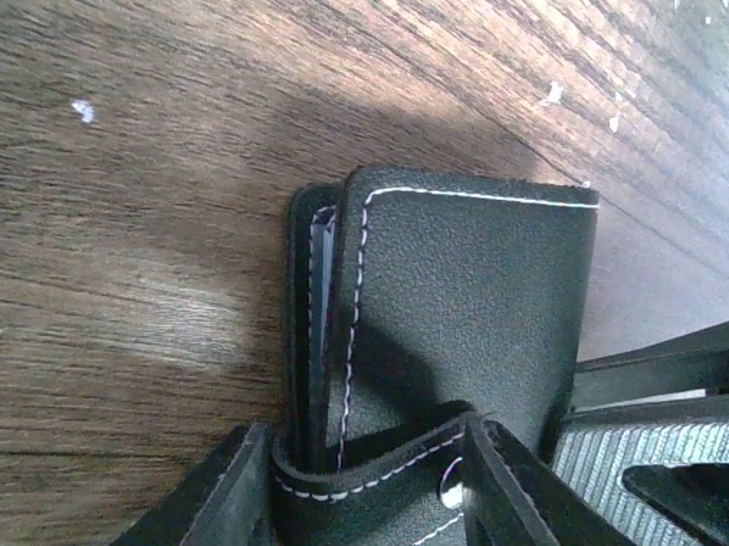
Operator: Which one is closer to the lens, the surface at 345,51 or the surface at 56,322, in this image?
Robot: The surface at 56,322.
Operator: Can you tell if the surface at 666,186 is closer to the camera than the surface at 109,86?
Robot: Nope.
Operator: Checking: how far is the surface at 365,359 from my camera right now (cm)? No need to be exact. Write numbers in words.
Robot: Nine centimetres.
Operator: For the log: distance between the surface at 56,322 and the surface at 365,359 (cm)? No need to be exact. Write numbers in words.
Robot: Four centimetres.
